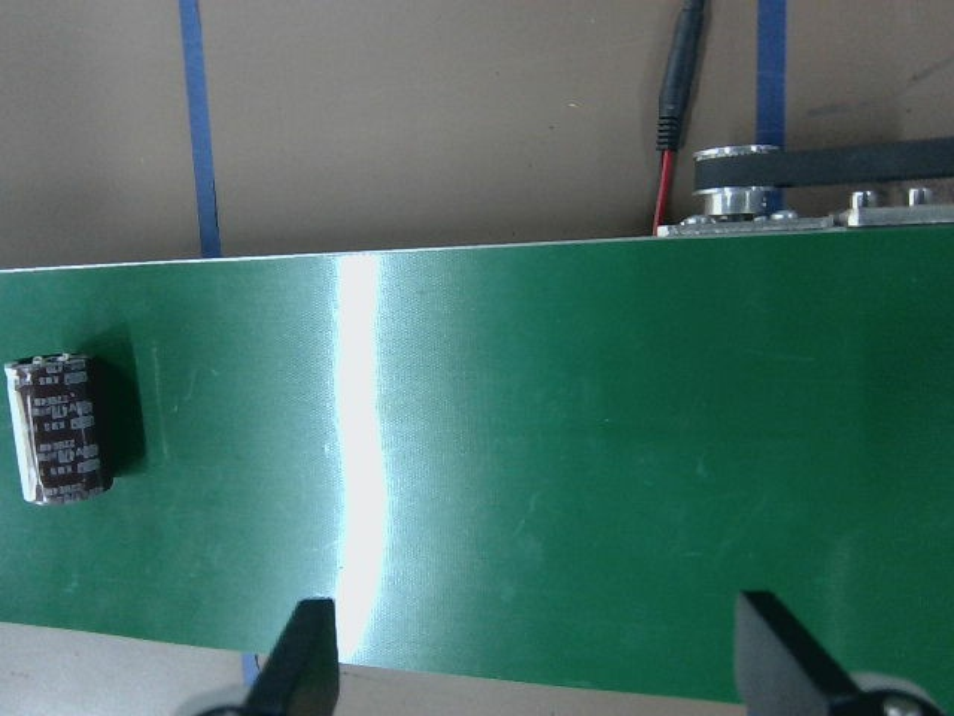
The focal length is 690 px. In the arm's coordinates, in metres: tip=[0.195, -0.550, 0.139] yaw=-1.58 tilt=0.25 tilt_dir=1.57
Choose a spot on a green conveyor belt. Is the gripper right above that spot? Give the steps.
Green conveyor belt: at (534, 455)
Where the gripper would land: (572, 512)
Error right in the image ≈ -0.012 m
Error up in the image ≈ 0.020 m
Image right, in the arm's axes = (cos(yaw), sin(yaw)) = (cos(-1.58), sin(-1.58)) = (-0.009, -1.000)
Image up, in the arm's axes = (-sin(yaw), cos(yaw)) = (1.000, -0.009)
Move = error right × image right + error up × image up = -0.012 × (-0.009, -1.000) + 0.020 × (1.000, -0.009) = (0.020, 0.012) m
Target = tip + move = (0.195, -0.550) + (0.020, 0.012) = (0.215, -0.538) m
Distance to move = √(0.020² + 0.012²) = 0.023 m
Lined up (within 0.02 m)? 0.023 ≥ 0.02, so no
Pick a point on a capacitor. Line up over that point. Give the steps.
Capacitor: at (48, 387)
Where the gripper would land: (572, 512)
Error right in the image ≈ -0.189 m
Error up in the image ≈ 0.042 m
Image right, in the arm's axes = (cos(yaw), sin(yaw)) = (cos(-1.58), sin(-1.58)) = (-0.009, -1.000)
Image up, in the arm's axes = (-sin(yaw), cos(yaw)) = (1.000, -0.009)
Move = error right × image right + error up × image up = -0.189 × (-0.009, -1.000) + 0.042 × (1.000, -0.009) = (0.044, 0.189) m
Target = tip + move = (0.195, -0.550) + (0.044, 0.189) = (0.239, -0.361) m
Distance to move = √(0.044² + 0.189²) = 0.194 m
Already lined up (within 0.02 m)? 0.194 ≥ 0.02, so no
